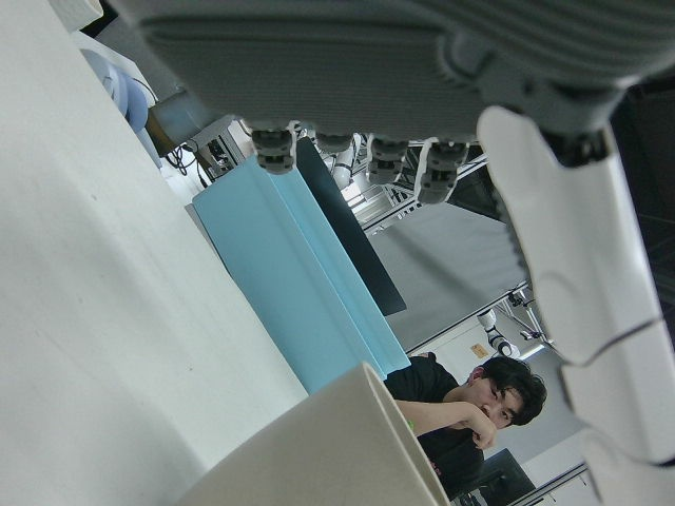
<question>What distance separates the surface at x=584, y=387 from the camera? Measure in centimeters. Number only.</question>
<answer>8.5</answer>
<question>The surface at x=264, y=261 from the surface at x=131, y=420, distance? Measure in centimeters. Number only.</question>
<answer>36.6</answer>
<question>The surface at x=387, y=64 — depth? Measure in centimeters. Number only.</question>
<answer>7.8</answer>
